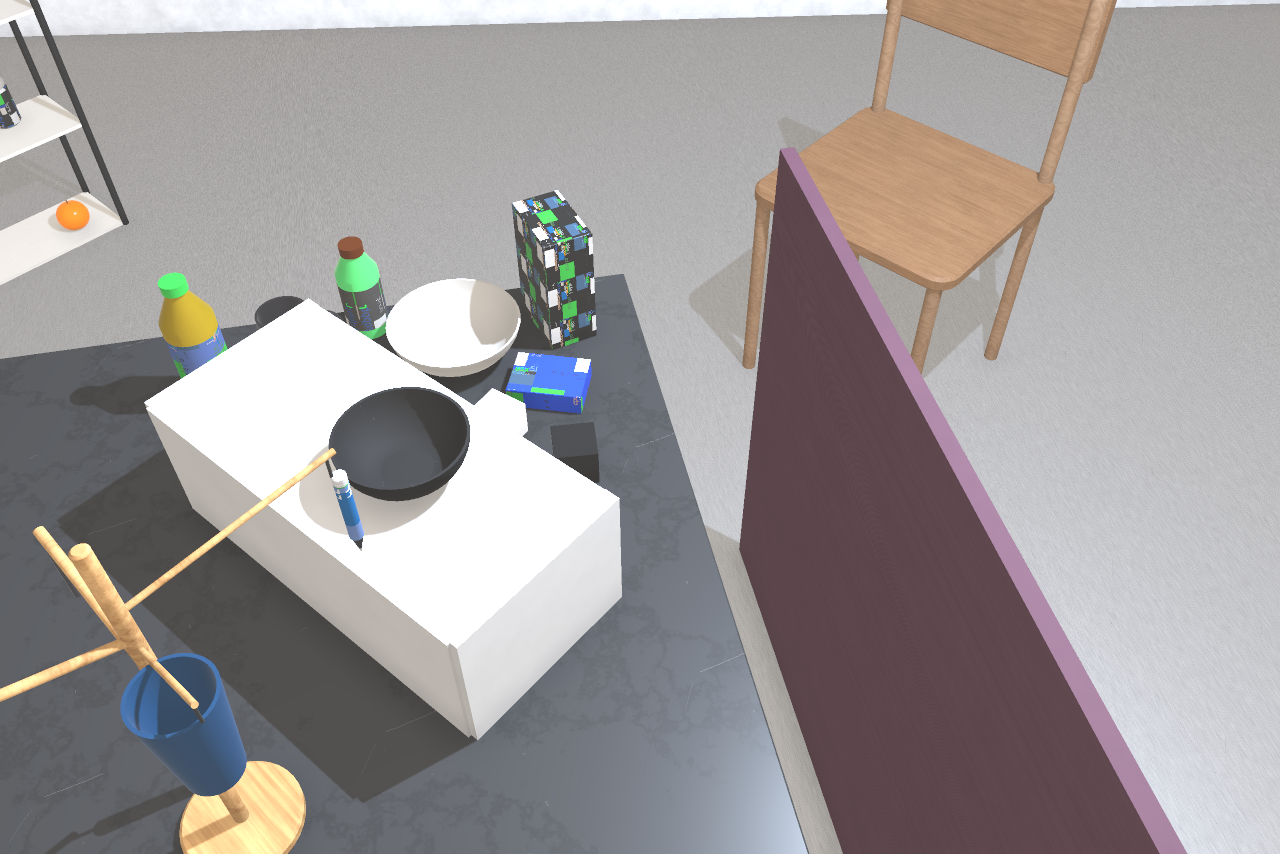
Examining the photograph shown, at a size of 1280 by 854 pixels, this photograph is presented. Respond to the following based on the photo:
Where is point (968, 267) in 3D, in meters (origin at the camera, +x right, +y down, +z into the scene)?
(0.577, -0.280, 1.949)

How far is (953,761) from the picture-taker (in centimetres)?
119.3

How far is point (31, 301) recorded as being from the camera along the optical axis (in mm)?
2597

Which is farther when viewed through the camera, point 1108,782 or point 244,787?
point 244,787

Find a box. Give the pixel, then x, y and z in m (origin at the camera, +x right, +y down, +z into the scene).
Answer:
(555, 268), at (-0.102, -0.192, 1.344)

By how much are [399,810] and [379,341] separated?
64.6 cm

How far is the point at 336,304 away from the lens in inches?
101.82

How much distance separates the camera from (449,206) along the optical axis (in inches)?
112.20

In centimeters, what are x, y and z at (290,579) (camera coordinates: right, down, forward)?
(-36.4, 15.9, 115.6)

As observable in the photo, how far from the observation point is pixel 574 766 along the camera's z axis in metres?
1.042

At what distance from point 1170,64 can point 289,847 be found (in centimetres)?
335.8

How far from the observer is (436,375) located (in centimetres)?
137.1

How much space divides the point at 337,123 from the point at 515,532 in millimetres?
2415

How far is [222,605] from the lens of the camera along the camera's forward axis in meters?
1.167

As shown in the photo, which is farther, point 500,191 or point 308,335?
point 500,191

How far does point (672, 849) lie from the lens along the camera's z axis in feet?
3.240

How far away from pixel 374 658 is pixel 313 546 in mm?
154

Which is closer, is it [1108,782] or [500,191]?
[1108,782]
